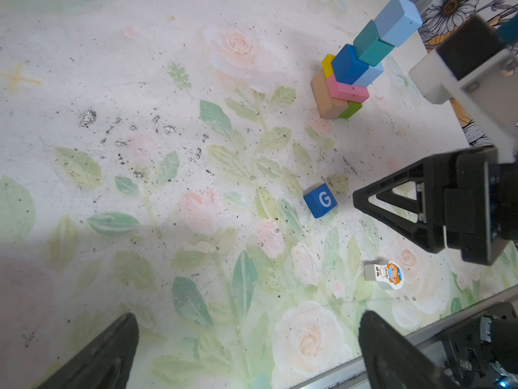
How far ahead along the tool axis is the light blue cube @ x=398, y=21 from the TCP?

23.3 centimetres.

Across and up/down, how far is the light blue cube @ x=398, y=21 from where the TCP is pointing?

16.2 centimetres to the right, 13.4 centimetres up.

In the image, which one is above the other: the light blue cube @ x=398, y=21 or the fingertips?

The light blue cube @ x=398, y=21.

